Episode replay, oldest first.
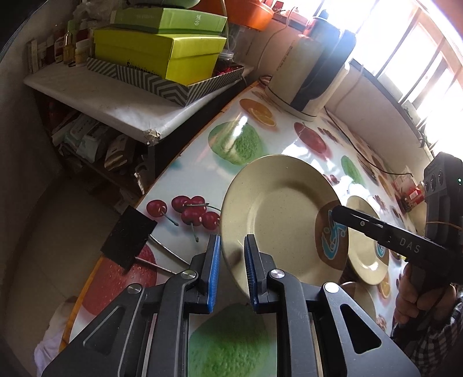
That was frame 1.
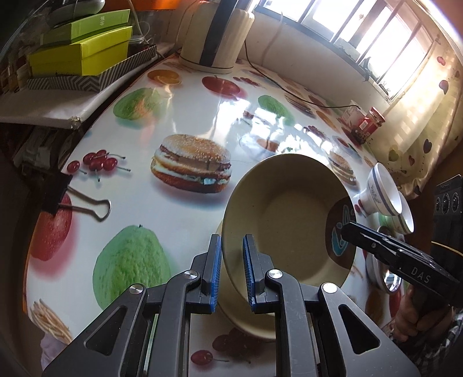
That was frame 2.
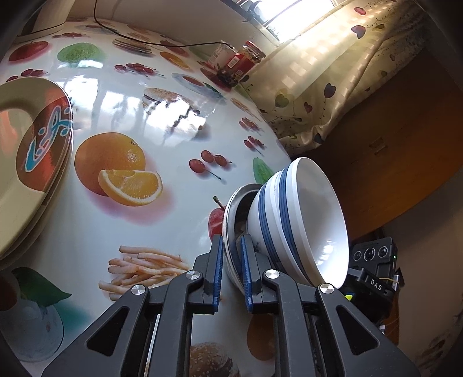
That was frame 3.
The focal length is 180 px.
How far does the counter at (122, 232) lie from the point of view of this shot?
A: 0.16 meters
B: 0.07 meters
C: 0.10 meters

C

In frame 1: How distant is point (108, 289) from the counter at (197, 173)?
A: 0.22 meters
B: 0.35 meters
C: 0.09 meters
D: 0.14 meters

D

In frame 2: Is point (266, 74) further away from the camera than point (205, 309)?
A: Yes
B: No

A

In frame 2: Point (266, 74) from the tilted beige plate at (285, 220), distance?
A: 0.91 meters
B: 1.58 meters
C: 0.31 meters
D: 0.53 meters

D

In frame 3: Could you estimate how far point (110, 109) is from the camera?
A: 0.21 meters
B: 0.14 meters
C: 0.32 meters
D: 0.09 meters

B

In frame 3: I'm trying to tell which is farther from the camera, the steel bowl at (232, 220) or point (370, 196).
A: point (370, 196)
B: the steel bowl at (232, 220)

A

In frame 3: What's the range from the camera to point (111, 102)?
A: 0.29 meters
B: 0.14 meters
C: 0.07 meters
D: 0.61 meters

B

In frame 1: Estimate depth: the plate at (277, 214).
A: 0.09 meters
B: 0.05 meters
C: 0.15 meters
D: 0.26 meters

C

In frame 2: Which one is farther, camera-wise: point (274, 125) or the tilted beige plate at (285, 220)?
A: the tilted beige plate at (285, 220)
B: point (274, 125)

B

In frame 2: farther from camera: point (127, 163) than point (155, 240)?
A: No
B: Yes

B

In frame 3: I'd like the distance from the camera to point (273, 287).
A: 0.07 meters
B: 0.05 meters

A

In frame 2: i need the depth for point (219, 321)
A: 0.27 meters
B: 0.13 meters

B

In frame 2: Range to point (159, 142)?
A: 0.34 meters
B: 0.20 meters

B

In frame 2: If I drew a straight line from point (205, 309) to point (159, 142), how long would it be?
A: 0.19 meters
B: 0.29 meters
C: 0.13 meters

A

